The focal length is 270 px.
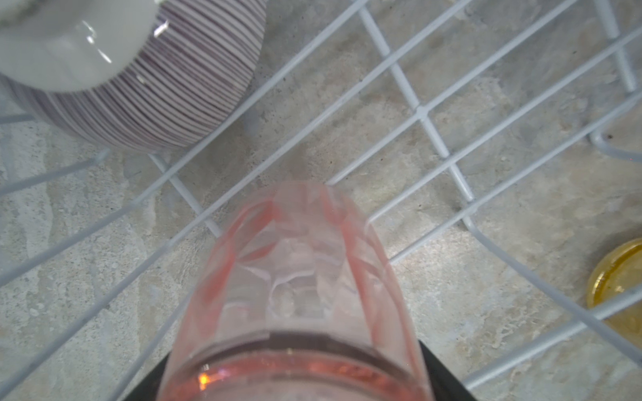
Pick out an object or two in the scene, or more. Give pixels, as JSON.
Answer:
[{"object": "white wire dish rack", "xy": [420, 110]}]

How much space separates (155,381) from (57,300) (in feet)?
0.52

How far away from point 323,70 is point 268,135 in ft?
0.14

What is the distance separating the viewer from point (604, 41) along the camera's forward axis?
5.89 inches

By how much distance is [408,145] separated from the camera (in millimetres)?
153

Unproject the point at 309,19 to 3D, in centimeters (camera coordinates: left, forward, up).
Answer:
(0.6, 13.5, 8.4)

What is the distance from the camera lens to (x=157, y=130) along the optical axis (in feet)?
0.30

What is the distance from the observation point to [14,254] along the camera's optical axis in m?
0.15

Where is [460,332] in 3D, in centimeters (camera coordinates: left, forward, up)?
(-9.1, 18.5, -8.2)

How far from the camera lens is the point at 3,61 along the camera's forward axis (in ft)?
0.22

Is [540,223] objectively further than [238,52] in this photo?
Yes

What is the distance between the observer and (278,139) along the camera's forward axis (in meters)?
0.15

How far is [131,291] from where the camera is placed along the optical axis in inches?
6.31

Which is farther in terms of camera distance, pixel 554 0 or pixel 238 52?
pixel 554 0

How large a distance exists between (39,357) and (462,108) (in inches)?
12.22

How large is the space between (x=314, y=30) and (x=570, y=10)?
0.410 ft

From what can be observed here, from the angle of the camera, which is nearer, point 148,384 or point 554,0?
point 148,384

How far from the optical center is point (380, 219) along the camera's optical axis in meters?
0.16
